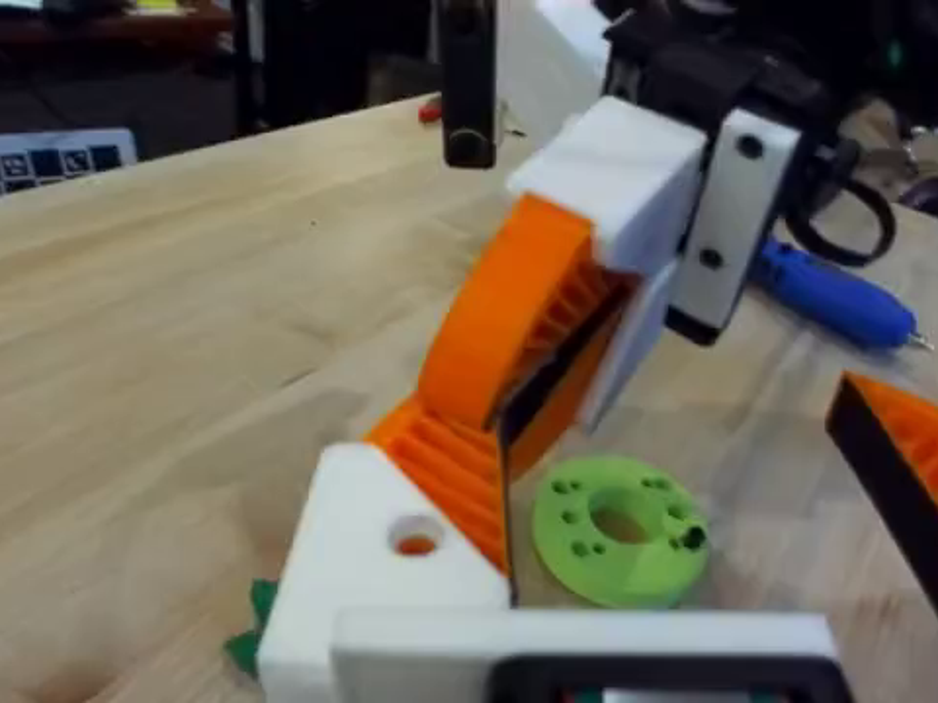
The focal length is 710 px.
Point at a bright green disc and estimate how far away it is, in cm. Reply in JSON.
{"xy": [618, 520], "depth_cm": 38.3}
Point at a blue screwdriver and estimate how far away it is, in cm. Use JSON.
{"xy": [831, 295], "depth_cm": 58.1}
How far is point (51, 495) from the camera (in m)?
0.341
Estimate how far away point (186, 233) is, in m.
0.550
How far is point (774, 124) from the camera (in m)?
0.183
